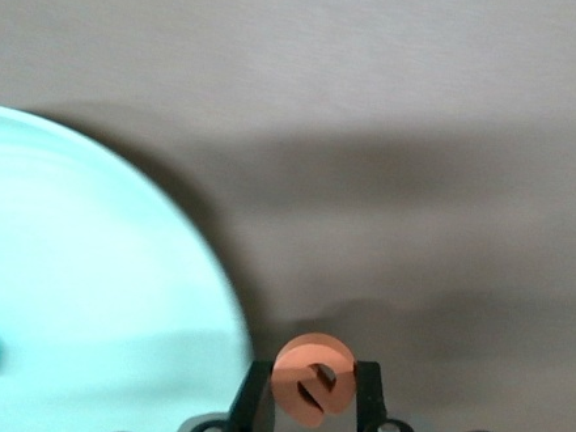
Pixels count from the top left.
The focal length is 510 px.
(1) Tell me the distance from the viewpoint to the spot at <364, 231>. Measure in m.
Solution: About 0.190 m from the camera.
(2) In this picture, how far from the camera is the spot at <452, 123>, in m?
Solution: Approximately 0.176 m.
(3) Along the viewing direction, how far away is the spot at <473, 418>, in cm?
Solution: About 20.0 cm from the camera.
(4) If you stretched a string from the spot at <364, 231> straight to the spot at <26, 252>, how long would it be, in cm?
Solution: Around 13.1 cm, point to point.
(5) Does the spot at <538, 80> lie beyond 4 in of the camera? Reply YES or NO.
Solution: YES.
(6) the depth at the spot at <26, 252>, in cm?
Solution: I'd estimate 20.8 cm.
